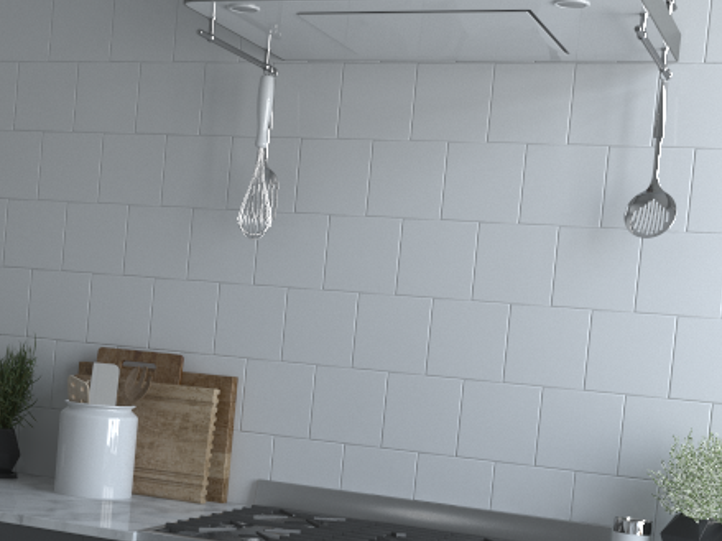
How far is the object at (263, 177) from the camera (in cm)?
317.2
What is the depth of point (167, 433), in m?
3.394
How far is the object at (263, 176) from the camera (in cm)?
320.1
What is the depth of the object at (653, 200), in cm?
284.3
